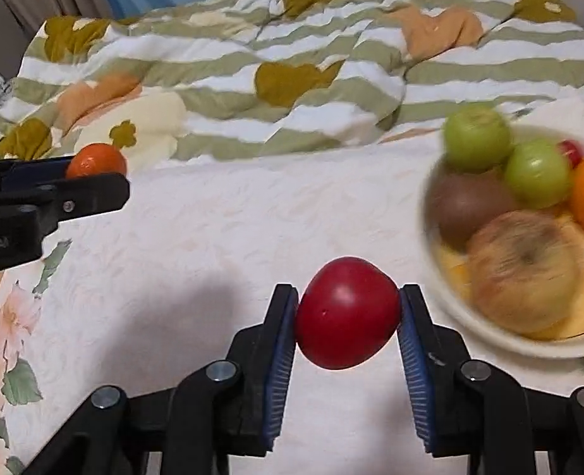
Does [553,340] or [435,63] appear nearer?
[553,340]

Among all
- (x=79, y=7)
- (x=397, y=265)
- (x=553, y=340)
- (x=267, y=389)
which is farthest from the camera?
(x=79, y=7)

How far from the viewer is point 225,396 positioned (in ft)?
0.25

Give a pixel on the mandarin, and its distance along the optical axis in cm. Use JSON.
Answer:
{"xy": [96, 160], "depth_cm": 17.5}

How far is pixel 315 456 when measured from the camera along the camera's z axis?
8.37 inches

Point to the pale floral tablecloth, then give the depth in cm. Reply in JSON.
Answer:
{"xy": [231, 230], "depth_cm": 32.7}

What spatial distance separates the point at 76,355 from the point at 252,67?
629mm

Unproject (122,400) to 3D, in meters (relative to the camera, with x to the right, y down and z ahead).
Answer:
(-0.036, 0.034, 0.071)

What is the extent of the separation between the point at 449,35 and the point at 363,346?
2.715 feet

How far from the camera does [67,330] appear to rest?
30.9 centimetres

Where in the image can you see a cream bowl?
(534, 338)

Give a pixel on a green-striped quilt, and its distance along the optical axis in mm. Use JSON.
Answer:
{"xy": [332, 47], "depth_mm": 776}

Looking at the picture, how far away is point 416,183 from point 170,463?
294 millimetres

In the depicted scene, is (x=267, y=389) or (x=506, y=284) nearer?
(x=267, y=389)

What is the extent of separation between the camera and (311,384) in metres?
0.24

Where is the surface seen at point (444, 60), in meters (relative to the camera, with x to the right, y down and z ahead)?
(0.311, -0.366, 0.699)

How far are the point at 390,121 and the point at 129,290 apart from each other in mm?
495

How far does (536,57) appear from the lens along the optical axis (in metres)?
0.62

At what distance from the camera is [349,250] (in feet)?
0.95

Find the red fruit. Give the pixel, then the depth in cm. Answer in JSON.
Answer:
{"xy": [347, 314], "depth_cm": 10.1}

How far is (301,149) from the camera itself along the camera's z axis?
1.826 feet

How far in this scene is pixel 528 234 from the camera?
0.607ft
